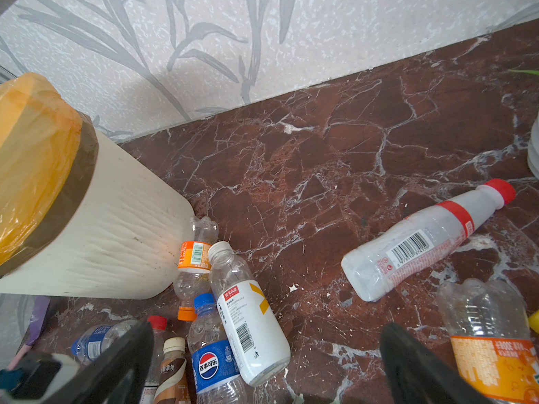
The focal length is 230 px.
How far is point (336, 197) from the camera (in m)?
0.375
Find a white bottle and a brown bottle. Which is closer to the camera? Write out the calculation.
White bottle: pixel (421, 240), depth ≈ 25.2 cm
Brown bottle: pixel (172, 370), depth ≈ 34.1 cm
Comparison: 25.2 < 34.1
Answer: white bottle
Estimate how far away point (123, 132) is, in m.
0.789
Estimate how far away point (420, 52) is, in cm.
42.4
